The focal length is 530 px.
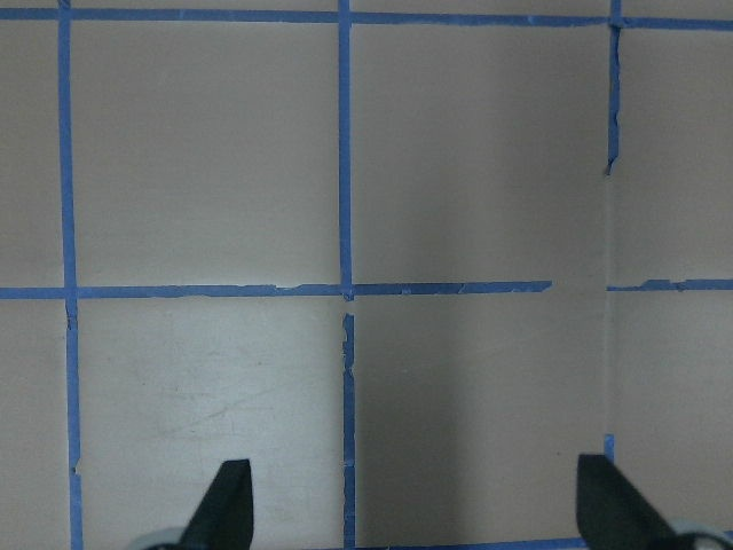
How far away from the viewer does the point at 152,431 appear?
0.467 meters

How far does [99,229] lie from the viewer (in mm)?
459

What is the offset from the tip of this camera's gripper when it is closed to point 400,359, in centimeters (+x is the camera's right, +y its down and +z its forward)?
(1.5, 1.6, 31.7)

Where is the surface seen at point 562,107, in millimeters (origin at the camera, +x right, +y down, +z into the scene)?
(174, -153, 478)

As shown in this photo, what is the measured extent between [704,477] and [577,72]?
1.291 ft

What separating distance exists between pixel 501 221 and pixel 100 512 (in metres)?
0.439

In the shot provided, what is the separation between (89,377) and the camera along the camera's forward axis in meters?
0.462

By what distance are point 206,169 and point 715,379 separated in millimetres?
502

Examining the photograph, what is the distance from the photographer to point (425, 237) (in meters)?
0.475

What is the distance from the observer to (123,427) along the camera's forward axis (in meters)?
0.465

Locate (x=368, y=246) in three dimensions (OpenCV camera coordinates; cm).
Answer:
(-0.1, -2.7, 47.2)

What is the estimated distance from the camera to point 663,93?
1.583 ft

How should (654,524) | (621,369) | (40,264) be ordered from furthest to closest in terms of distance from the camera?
(621,369)
(40,264)
(654,524)

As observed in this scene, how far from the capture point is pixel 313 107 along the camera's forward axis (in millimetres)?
466

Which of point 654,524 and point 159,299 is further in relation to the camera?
point 159,299

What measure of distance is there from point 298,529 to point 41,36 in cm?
48.5

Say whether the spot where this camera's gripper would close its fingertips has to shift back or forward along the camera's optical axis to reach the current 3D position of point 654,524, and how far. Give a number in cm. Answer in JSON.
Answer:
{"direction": "back", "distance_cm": 5.0}

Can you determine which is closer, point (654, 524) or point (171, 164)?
point (654, 524)

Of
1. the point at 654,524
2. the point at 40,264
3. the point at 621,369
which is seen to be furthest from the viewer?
the point at 621,369

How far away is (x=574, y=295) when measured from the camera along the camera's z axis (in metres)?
0.484

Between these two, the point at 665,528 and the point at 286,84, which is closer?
the point at 665,528

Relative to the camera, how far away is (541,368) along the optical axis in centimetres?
48.4

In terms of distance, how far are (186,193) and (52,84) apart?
5.73 inches

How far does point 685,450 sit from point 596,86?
0.347 m

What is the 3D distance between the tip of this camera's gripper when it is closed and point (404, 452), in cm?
33.5

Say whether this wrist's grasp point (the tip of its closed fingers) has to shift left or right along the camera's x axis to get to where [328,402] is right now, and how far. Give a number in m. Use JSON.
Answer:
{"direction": "left", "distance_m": 0.049}

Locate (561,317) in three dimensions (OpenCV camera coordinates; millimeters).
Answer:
(175, 37, 484)
